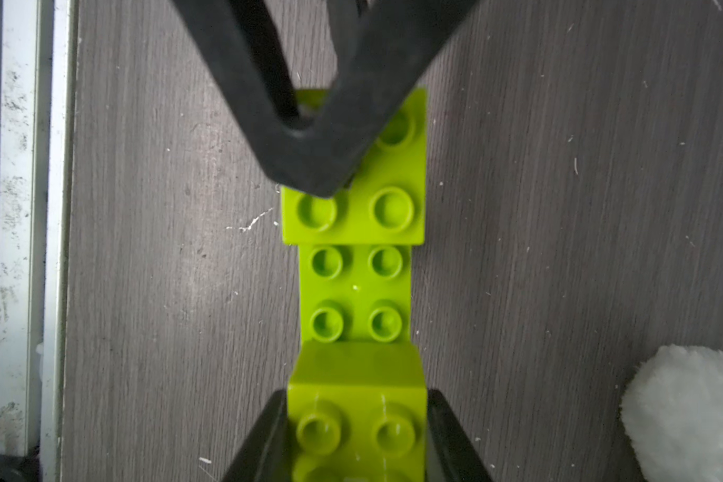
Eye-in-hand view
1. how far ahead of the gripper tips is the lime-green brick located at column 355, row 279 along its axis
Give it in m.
0.014 m
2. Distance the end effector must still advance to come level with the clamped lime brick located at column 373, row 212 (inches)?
0.2 in
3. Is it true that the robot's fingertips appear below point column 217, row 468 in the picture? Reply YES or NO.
NO
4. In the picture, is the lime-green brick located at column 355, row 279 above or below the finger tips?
above
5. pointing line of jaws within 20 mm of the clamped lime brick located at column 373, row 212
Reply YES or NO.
NO
